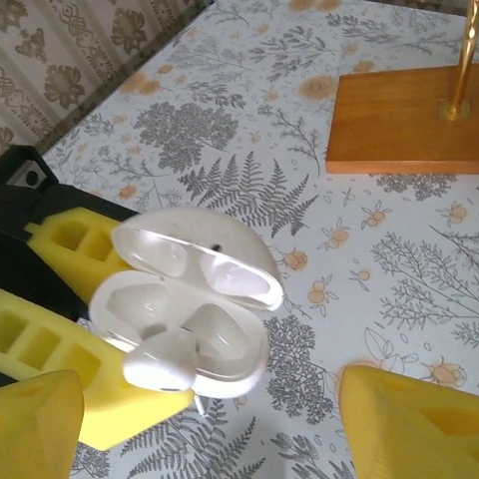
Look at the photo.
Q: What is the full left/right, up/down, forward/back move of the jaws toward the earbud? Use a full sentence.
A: Expressed in the hand's own frame, the displacement to the earbud is 0.011 m left, 0.012 m up and 0.005 m back.
